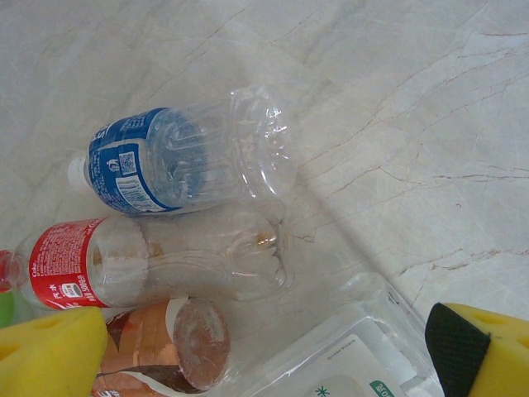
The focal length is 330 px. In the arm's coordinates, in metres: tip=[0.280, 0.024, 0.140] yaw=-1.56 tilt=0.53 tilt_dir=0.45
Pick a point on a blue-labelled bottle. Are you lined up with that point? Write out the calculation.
Blue-labelled bottle: at (191, 158)
Going straight down, the gripper lands at: (312, 254)
Gap right in the picture ~ -0.055 m
Gap up in the picture ~ 0.059 m
Picture right, in the arm's axes = (cos(yaw), sin(yaw)) = (cos(-1.56), sin(-1.56)) = (0.011, -1.000)
Picture up, in the arm's axes = (-sin(yaw), cos(yaw)) = (1.000, 0.011)
Move = gap right * picture right + gap up * picture up = -0.055 * (0.011, -1.000) + 0.059 * (1.000, 0.011) = (0.058, 0.056) m
Goal = tip + move = (0.280, 0.024) + (0.058, 0.056) = (0.338, 0.080) m
Length of the move = sqrt(0.058**2 + 0.056**2) = 0.081 m
Lined up (within 0.02 m)? 0.081 >= 0.02, so no
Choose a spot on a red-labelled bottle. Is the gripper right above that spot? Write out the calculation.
Red-labelled bottle: at (125, 268)
Going straight down, the gripper lands at: (312, 254)
Gap right in the picture ~ -0.111 m
Gap up in the picture ~ -0.004 m
Picture right, in the arm's axes = (cos(yaw), sin(yaw)) = (cos(-1.56), sin(-1.56)) = (0.011, -1.000)
Picture up, in the arm's axes = (-sin(yaw), cos(yaw)) = (1.000, 0.011)
Move = gap right * picture right + gap up * picture up = -0.111 * (0.011, -1.000) + (-0.004) * (1.000, 0.011) = (-0.005, 0.111) m
Goal = tip + move = (0.280, 0.024) + (-0.005, 0.111) = (0.275, 0.135) m
Length of the move = sqrt((-0.005)**2 + 0.111**2) = 0.111 m
Lined up (within 0.02 m)? 0.111 >= 0.02, so no
